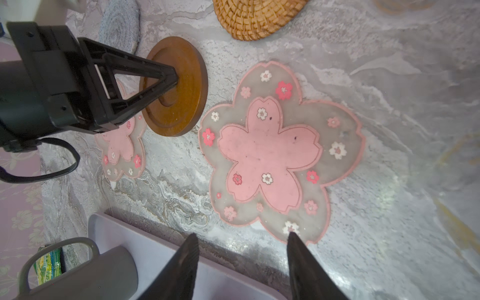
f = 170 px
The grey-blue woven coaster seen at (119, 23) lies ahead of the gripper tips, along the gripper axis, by 24.2 centimetres.
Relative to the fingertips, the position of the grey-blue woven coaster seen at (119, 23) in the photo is higher.
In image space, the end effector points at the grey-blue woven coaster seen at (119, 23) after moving up.
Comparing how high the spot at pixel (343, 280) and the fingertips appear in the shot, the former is lower.
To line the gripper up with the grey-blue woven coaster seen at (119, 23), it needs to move 17.8 centimetres left.
